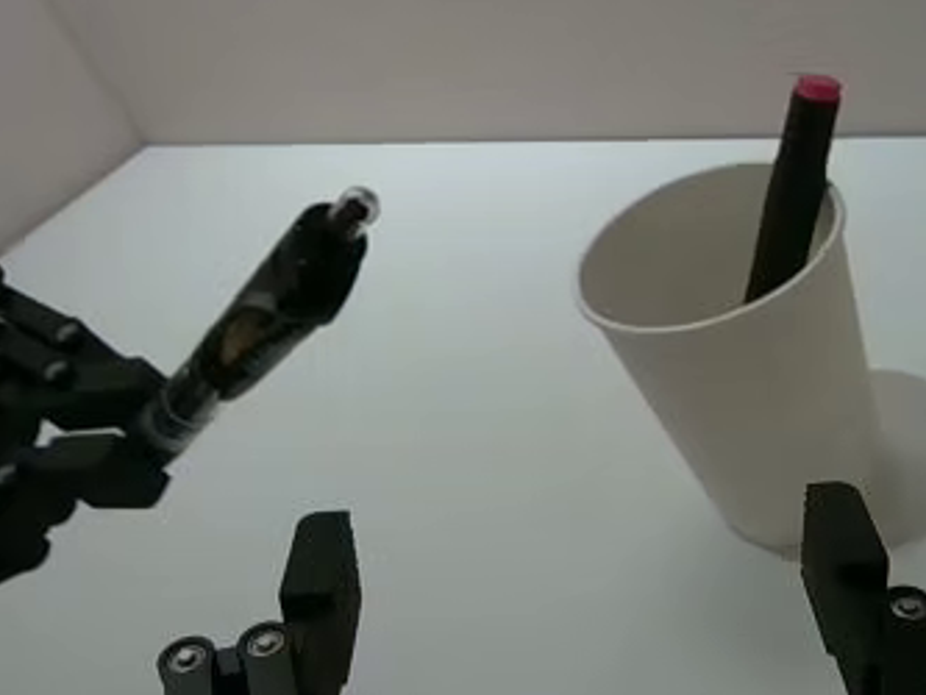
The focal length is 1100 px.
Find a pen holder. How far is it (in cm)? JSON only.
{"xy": [760, 387], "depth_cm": 34.7}
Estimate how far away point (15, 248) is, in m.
0.933
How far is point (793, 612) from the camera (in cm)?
37.2
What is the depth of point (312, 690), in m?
0.155
